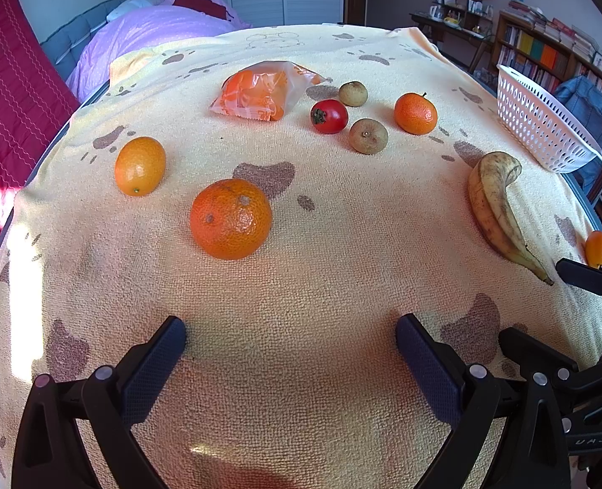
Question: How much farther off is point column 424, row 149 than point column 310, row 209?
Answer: Point column 424, row 149 is 3.9 cm farther back.

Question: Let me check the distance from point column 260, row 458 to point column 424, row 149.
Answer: It comes to 23.3 cm.

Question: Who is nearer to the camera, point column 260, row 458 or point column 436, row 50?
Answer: That's point column 260, row 458.

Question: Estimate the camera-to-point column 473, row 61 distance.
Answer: Point column 473, row 61 sits about 144.4 cm away.

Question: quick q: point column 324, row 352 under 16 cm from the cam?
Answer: Yes

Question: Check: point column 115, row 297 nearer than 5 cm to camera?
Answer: No

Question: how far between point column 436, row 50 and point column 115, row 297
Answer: Around 66.4 cm.

